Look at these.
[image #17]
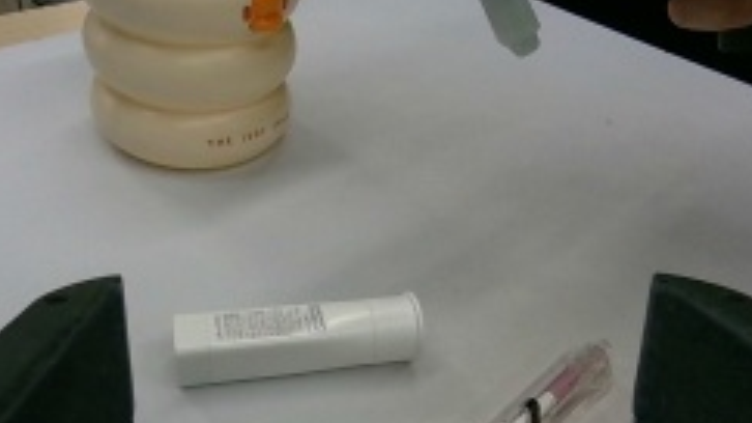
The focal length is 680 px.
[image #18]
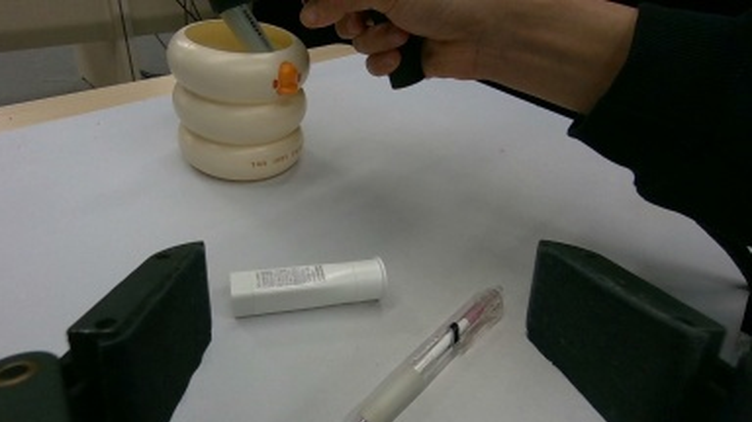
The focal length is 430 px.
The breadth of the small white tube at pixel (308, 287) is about 0.023 m.
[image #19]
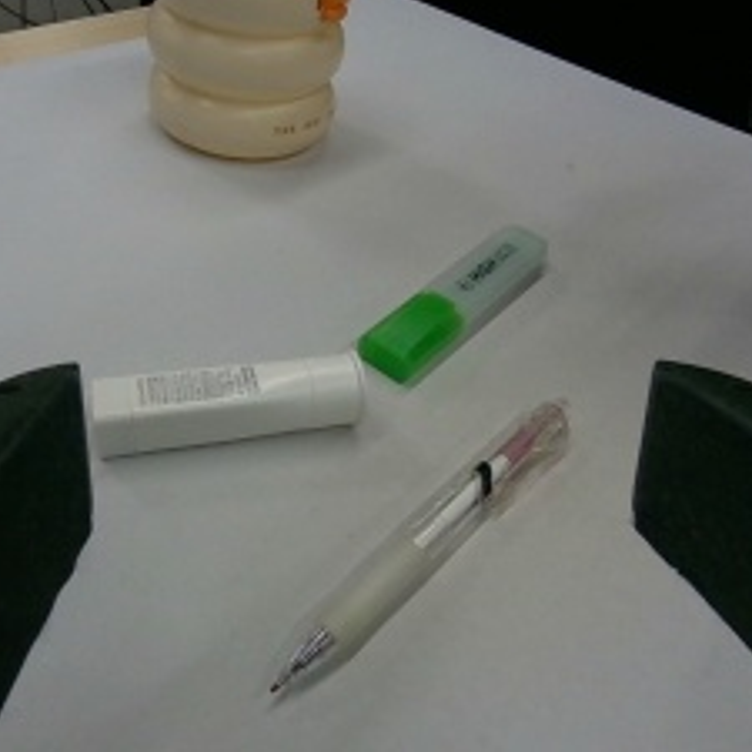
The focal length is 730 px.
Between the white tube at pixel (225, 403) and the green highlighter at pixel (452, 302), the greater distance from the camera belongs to the green highlighter.
